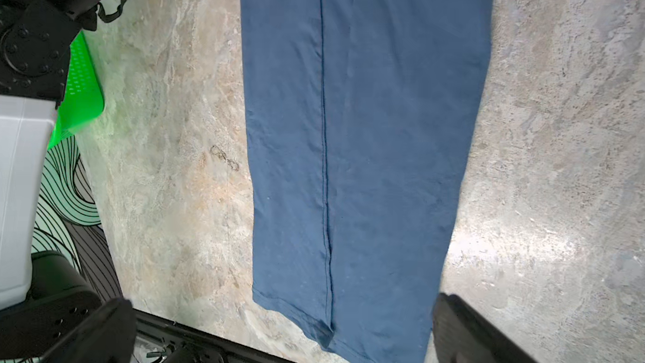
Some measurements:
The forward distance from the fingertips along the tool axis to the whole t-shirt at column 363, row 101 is 20.2cm.
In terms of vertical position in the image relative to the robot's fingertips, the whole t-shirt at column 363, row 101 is further up.
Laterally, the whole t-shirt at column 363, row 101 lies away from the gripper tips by 7.5cm right.
